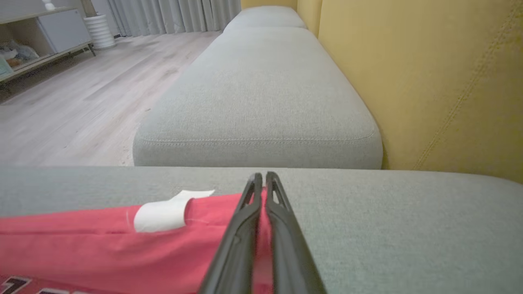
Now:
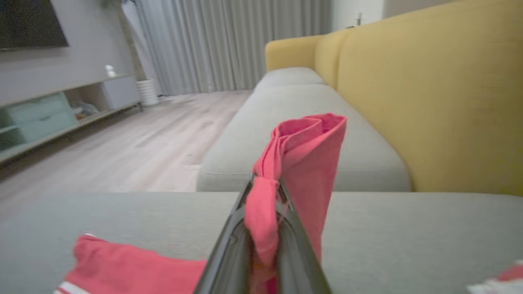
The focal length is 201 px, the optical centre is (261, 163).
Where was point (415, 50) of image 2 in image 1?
out of view
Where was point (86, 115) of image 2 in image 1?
[24, 61]
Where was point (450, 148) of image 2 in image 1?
[435, 117]
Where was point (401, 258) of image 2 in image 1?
[355, 280]
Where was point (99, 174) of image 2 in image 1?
[41, 133]
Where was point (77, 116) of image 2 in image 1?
[11, 62]
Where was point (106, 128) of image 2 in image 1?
[52, 76]
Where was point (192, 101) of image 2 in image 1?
[155, 44]
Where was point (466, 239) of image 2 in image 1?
[441, 248]
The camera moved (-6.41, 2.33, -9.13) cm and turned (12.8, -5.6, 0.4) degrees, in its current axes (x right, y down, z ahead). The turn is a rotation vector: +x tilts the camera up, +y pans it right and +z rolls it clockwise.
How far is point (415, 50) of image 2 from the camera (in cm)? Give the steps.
In image 1: out of view, so can't triangulate
Depth by eye ~ 49.3 cm
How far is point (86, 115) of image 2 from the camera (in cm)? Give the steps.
In image 1: (24, 61)
Lens distortion: too large to triangulate
Depth by eye ~ 211.2 cm
